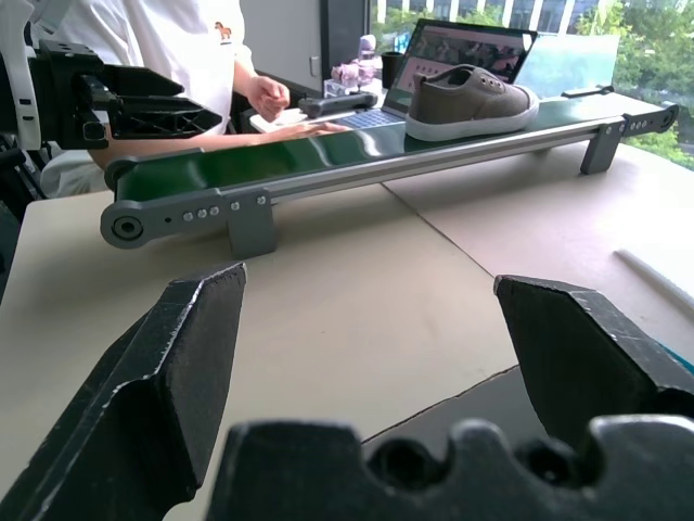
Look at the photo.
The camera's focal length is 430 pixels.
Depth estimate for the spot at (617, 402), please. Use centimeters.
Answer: About 6.3 centimeters from the camera.
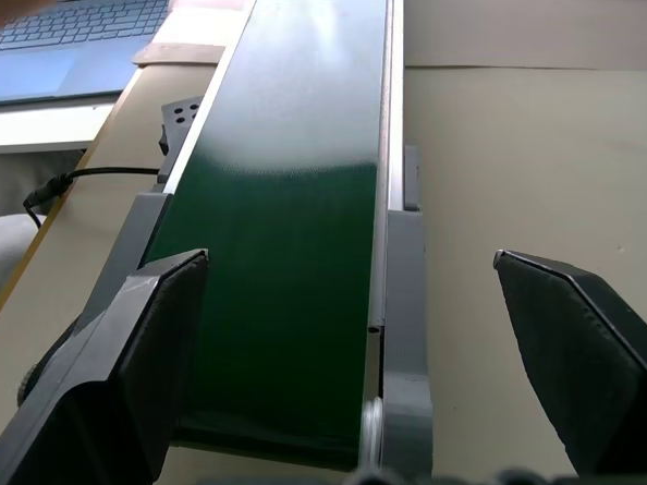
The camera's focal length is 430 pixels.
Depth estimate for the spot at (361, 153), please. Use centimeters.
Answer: About 16.3 centimeters from the camera.
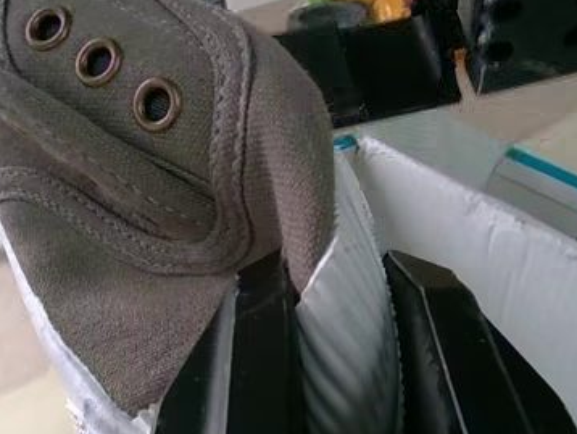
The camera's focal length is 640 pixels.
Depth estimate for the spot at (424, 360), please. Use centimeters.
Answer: About 6.8 centimeters from the camera.
